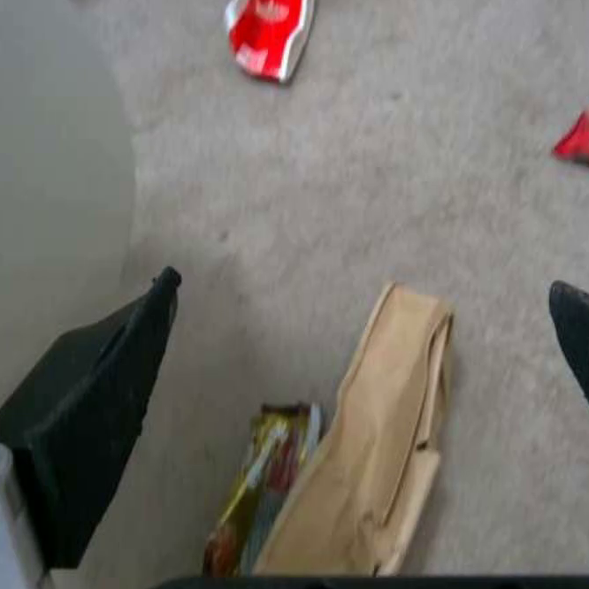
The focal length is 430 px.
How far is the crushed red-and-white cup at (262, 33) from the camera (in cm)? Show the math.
Actual size ~ 9.0 cm
Edge pixels: (227, 33), (309, 33)
Size in pixels = 309 - 227 = 82 px
Depth = focal length * actual size / size in pixels = 430 * 9.0 / 82 = 47.2 cm
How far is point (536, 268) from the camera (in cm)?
34.6
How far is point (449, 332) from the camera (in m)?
0.29
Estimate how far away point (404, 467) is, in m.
0.25
